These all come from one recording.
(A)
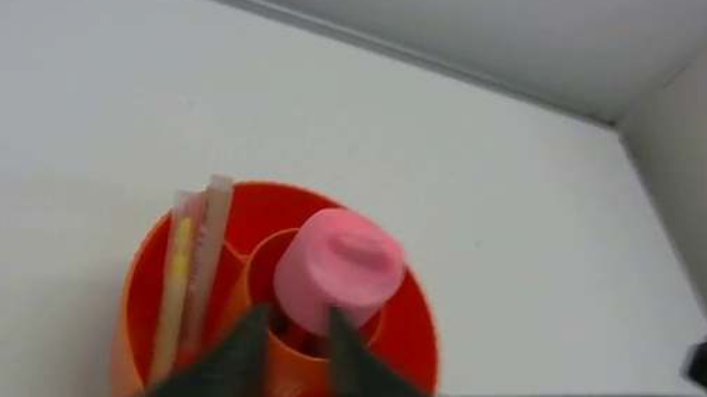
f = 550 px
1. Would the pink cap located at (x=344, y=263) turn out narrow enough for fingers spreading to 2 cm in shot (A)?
no
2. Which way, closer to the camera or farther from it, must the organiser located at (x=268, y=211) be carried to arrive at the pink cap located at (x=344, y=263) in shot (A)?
closer
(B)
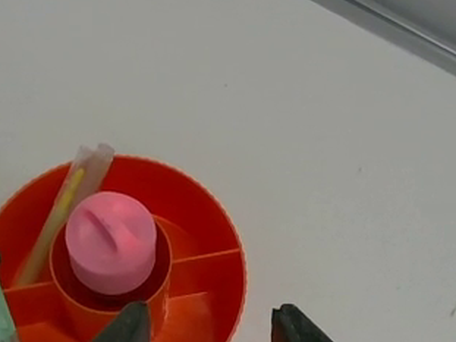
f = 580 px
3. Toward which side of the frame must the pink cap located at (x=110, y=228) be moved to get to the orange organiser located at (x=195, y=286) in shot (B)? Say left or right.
right
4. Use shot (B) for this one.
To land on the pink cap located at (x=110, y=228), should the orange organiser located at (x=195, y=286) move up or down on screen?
up
